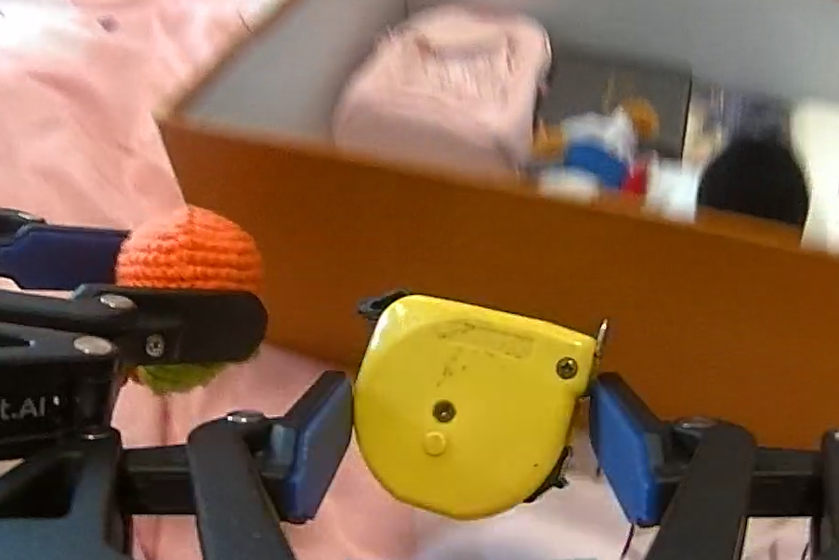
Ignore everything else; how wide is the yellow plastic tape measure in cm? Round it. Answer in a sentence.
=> To grasp the yellow plastic tape measure, the gripper must open about 4 cm.
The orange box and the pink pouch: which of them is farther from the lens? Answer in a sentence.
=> Looking at the orange box and the pink pouch, the one further back is the pink pouch.
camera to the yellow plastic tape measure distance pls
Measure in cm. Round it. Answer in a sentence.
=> The yellow plastic tape measure sits 12 cm from the camera.
